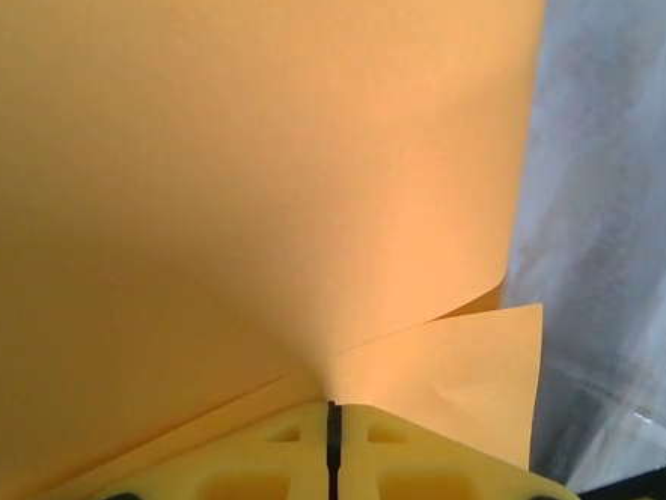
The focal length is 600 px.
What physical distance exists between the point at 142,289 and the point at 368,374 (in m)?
0.05

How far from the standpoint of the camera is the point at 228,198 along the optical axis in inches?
2.76

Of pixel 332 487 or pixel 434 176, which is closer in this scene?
pixel 332 487

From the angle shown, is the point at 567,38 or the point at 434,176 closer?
the point at 434,176

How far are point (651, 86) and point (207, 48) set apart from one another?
14.4 cm

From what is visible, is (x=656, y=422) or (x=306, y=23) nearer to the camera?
(x=306, y=23)

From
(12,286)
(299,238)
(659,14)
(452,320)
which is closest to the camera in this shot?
(12,286)

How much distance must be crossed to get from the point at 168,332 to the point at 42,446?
0.02 m

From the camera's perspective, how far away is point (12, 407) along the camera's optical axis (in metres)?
0.06

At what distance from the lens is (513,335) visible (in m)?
0.13

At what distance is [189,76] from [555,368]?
0.14 metres

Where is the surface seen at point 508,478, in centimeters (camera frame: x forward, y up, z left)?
(6.9, -2.6, -2.0)

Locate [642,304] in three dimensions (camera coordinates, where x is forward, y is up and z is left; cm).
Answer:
(20.8, -1.9, -10.8)

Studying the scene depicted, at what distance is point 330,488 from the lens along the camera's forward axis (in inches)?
2.66

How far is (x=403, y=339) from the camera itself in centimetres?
10.3

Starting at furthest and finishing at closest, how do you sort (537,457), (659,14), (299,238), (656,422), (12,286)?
1. (656,422)
2. (537,457)
3. (659,14)
4. (299,238)
5. (12,286)

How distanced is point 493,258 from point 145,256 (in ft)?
0.25

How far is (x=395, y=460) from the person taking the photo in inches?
2.86

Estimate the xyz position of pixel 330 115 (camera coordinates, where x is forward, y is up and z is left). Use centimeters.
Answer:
(7.8, 1.8, 0.0)

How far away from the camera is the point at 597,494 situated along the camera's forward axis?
0.510 feet

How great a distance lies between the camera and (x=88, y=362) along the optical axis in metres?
0.06

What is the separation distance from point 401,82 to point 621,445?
8.32 inches

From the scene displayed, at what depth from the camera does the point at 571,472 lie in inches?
7.85
